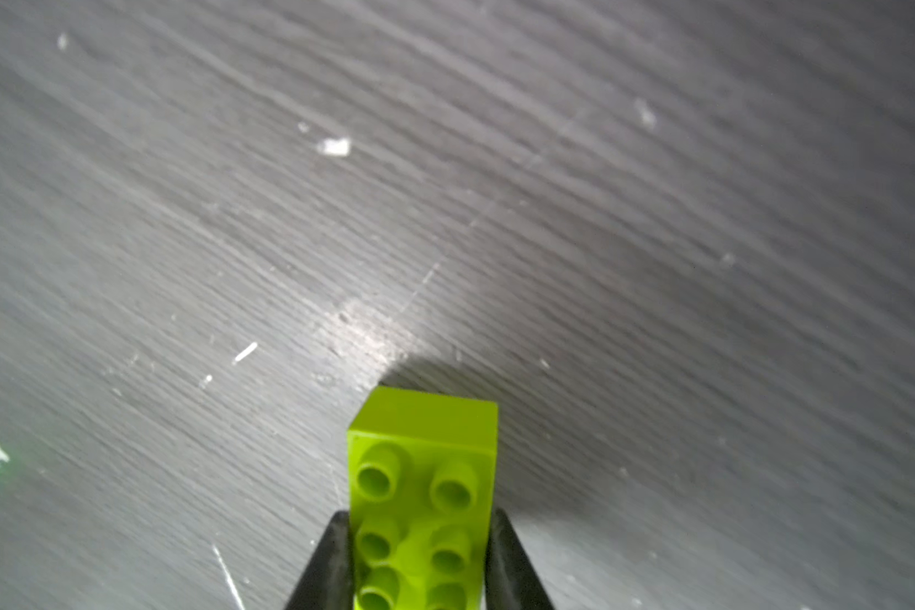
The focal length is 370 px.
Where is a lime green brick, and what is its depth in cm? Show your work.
Pixel: (422, 441)
Edges: (350, 516), (489, 519)
Apparent size = sqrt((489 - 350)^2 + (519 - 516)^2) = 139 px
Actual size: about 2.9 cm
Distance = focal length * actual size / apparent size = 370 * 2.9 / 139 = 7.7 cm
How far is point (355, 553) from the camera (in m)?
0.08
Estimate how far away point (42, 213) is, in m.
0.10
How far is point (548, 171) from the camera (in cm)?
7.2
